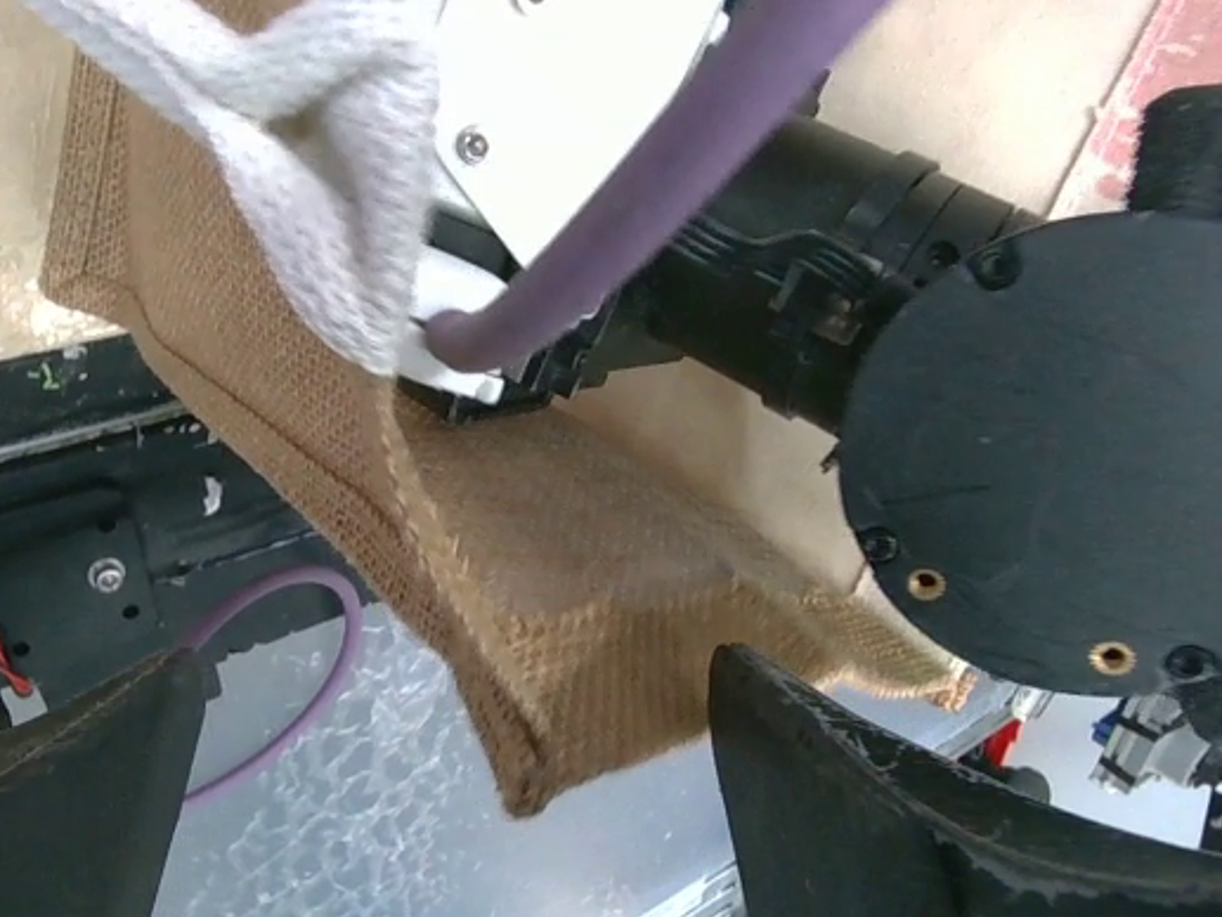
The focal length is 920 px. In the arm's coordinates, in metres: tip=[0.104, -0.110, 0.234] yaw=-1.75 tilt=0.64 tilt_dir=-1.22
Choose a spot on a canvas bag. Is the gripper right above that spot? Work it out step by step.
Canvas bag: pixel (632, 573)
Going straight down, the gripper lands at: (454, 663)
Offset right in the picture: about 0.037 m
Offset up in the picture: about 0.004 m
Picture right, in the arm's axes = (cos(yaw), sin(yaw)) = (cos(-1.75), sin(-1.75)) = (-0.178, -0.984)
Picture up, in the arm's axes = (-sin(yaw), cos(yaw)) = (0.984, -0.178)
Move = offset right * picture right + offset up * picture up = 0.037 * (-0.178, -0.984) + 0.004 * (0.984, -0.178) = (-0.003, -0.037) m
New position = tip + move = (0.104, -0.110) + (-0.003, -0.037) = (0.101, -0.147) m
Distance to move = sqrt((-0.003)^2 + (-0.037)^2) = 0.037 m
Lined up (within 0.02 m)? 0.037 >= 0.02, so no
